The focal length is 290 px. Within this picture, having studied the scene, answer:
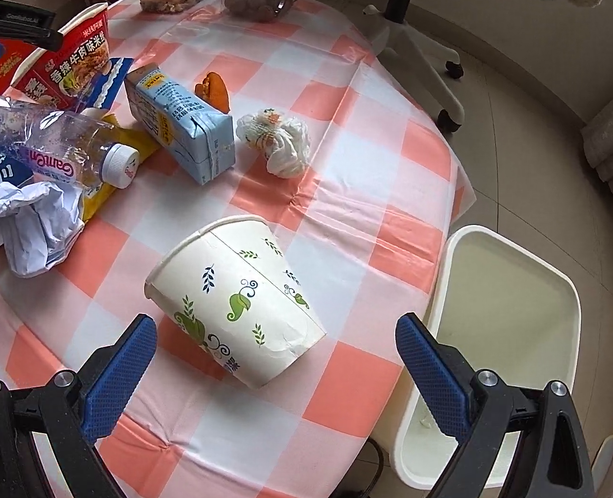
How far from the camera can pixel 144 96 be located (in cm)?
17.5

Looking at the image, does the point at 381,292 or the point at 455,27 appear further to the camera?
the point at 455,27

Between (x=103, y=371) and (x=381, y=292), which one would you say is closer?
(x=103, y=371)

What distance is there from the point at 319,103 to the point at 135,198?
0.611 feet

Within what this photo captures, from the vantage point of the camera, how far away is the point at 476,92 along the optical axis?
0.755 m

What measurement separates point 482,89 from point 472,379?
1.074 meters

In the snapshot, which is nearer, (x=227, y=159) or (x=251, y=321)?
(x=251, y=321)

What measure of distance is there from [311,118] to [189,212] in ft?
0.451

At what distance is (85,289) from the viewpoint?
6.69 inches

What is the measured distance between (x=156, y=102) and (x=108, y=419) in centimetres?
19.6

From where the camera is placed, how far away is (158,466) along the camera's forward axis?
0.448 feet

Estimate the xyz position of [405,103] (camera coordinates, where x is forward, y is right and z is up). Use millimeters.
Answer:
(277, 110, 155)

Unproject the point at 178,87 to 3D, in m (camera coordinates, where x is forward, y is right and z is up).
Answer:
(0.174, -0.089, 0.116)

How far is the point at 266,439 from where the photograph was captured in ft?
0.518

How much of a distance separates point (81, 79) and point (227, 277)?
29.0 centimetres

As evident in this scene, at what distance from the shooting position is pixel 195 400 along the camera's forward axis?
0.524ft

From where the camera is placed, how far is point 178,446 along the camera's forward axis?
0.145 meters

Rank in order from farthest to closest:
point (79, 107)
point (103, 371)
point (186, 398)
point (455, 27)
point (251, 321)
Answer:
point (455, 27) → point (79, 107) → point (186, 398) → point (251, 321) → point (103, 371)

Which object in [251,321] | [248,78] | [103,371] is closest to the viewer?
[103,371]

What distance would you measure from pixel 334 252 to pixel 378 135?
0.124 metres

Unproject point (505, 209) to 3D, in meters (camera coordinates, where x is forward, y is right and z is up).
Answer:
(0.596, 0.489, 0.089)

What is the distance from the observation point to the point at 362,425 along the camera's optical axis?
170mm

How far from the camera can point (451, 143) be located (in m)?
0.633
